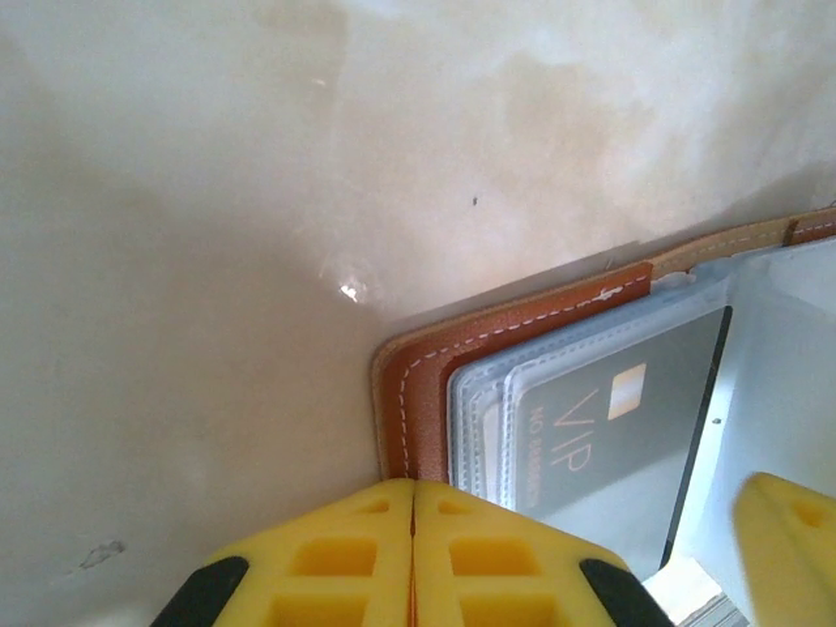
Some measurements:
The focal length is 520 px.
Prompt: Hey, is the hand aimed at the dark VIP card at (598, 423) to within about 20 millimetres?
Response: Nope.

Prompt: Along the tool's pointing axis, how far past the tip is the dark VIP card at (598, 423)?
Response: 1.1 centimetres.

